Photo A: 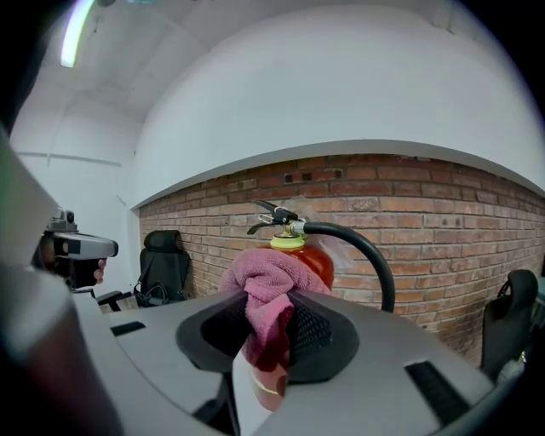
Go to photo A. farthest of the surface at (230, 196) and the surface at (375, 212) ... the surface at (230, 196)
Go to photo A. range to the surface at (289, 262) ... 10.1 cm
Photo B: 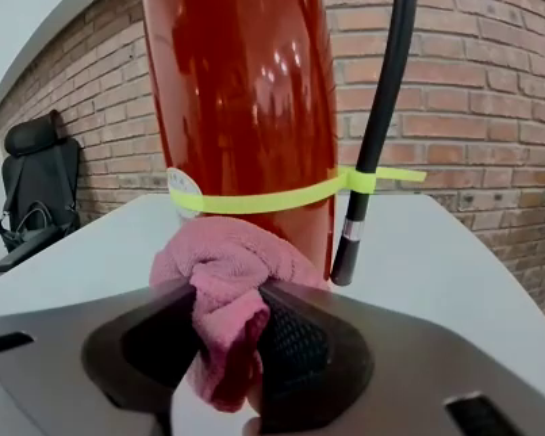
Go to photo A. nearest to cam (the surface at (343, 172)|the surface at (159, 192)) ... the surface at (343, 172)
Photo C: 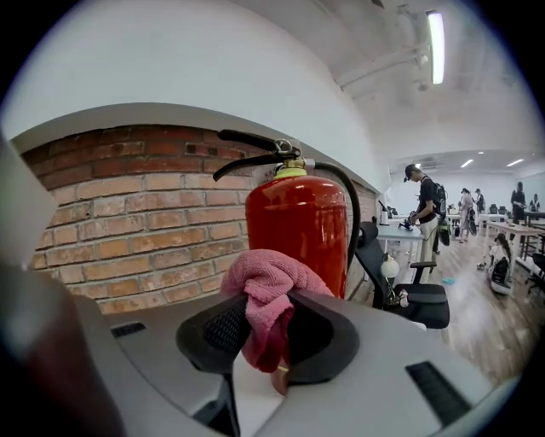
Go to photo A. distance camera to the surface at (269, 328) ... 8.2 cm
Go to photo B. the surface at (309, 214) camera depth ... 13.2 cm
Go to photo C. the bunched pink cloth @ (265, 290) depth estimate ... 8.8 cm
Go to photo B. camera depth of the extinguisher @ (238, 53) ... 7.9 cm
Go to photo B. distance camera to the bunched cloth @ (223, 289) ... 9.3 cm
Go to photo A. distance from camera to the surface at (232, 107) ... 45.1 cm
